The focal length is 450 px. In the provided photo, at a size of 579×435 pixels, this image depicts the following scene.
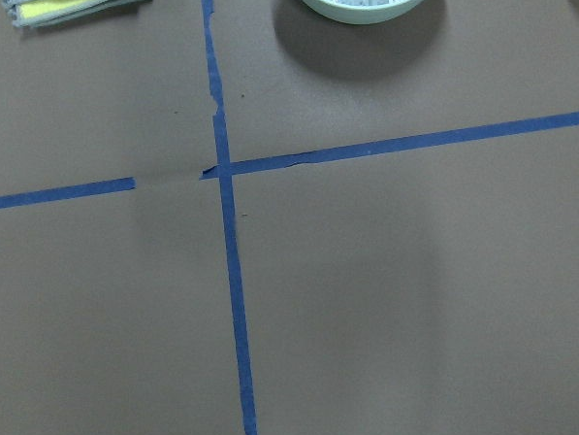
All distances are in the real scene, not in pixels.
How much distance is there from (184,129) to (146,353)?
6.89 inches

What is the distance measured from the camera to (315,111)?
1.149 feet

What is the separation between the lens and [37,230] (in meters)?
0.357

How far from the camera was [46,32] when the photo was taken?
0.377 m

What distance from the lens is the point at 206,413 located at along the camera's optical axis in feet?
1.083

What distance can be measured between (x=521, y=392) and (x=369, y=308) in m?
0.119

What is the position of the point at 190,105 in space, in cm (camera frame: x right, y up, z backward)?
(-7.9, 9.0, -35.9)

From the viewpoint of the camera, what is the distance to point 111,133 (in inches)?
14.24

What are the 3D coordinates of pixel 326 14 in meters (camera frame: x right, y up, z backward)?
(0.027, 0.148, -0.325)

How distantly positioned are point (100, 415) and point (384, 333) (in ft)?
0.720

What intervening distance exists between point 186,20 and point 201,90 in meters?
0.062

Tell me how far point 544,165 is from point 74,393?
391 mm

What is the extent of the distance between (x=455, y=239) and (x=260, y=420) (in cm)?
19.4

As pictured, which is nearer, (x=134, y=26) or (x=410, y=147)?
(x=410, y=147)

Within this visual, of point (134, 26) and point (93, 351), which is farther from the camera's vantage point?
point (134, 26)

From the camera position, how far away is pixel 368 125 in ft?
1.133

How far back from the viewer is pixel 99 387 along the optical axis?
0.339 metres

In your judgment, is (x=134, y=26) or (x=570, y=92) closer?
(x=570, y=92)

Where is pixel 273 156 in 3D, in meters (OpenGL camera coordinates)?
(-0.012, 0.047, -0.349)

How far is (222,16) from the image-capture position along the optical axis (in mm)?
366

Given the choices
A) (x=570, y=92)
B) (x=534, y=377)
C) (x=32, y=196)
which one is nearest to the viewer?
(x=534, y=377)

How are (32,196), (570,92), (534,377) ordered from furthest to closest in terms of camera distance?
1. (32,196)
2. (570,92)
3. (534,377)

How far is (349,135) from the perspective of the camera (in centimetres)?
34.6
